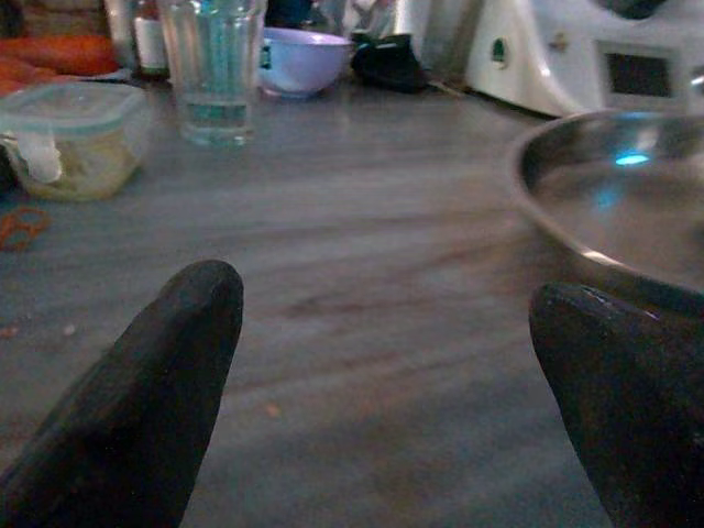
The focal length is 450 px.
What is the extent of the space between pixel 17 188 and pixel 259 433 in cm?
20.1

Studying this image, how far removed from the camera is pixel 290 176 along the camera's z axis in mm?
278

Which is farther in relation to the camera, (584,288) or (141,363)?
(584,288)

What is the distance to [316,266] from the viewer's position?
0.629 ft

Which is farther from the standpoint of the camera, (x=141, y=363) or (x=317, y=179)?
(x=317, y=179)

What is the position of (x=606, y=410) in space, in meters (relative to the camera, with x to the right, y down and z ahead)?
(0.041, 0.024, 0.072)

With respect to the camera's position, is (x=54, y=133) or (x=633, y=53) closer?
(x=54, y=133)

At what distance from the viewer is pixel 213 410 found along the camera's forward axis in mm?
83

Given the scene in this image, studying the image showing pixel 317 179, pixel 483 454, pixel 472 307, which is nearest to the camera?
pixel 483 454

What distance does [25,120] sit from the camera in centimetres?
20.4

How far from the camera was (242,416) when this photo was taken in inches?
4.84

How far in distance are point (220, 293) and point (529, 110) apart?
51.3 centimetres

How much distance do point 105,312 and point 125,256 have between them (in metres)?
0.038

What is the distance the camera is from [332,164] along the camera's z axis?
0.301 m

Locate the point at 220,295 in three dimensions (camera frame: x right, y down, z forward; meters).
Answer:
(-0.026, 0.006, 0.085)

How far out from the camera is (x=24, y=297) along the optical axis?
0.158 m

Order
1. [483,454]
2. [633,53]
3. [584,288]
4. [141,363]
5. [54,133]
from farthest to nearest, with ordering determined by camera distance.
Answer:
[633,53] > [54,133] > [483,454] > [584,288] > [141,363]

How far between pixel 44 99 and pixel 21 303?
12.2cm

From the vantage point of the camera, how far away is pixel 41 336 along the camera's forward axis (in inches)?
5.64

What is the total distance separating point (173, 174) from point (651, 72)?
1.722 ft

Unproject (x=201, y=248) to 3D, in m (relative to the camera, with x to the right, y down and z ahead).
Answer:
(-0.068, -0.007, 0.197)

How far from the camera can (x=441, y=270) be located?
0.650 feet

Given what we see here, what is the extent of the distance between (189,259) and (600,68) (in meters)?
0.491
